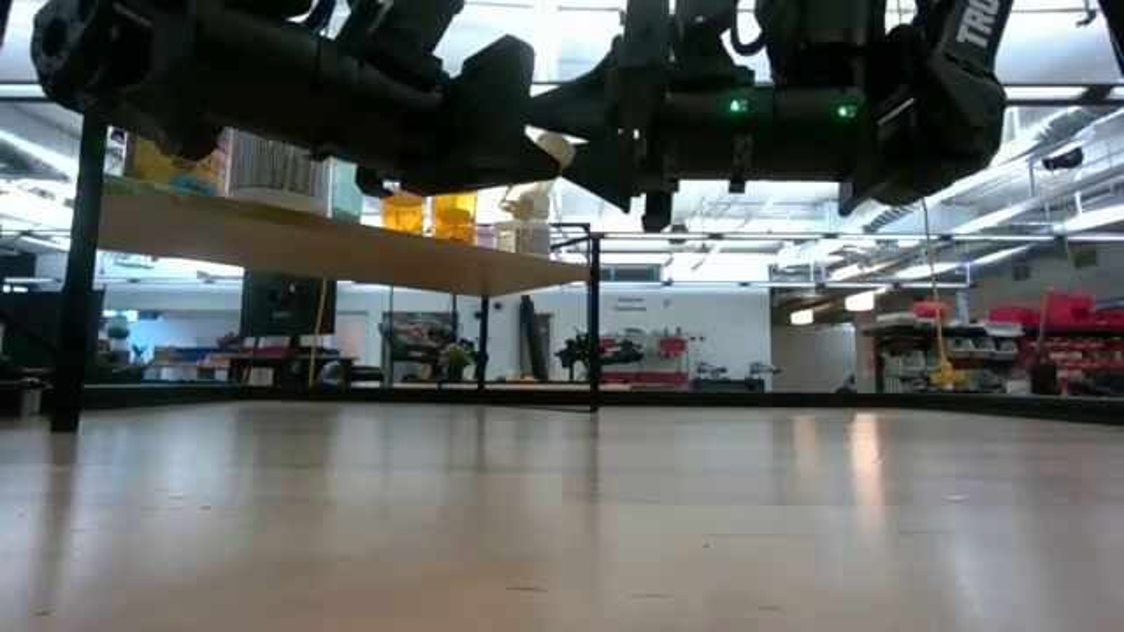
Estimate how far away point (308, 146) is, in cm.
29.1
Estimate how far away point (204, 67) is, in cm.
24.3
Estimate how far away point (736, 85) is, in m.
0.34
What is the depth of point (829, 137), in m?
0.32
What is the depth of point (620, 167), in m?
0.40
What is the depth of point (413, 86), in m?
0.30
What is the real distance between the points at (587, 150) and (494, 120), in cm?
16.1
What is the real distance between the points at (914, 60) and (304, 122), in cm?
32.6
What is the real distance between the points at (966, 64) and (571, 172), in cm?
24.5
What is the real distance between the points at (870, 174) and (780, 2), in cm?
12.4
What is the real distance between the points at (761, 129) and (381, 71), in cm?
21.0
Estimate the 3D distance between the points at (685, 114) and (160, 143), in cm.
26.8
